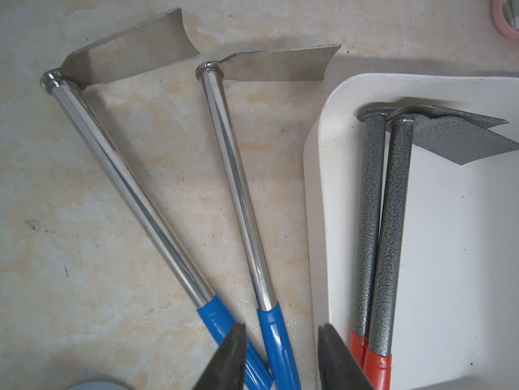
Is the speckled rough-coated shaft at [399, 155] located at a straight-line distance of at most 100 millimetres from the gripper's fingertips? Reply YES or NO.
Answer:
NO
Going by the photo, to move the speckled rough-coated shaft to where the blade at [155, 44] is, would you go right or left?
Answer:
left
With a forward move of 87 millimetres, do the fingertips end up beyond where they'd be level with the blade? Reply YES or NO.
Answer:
NO
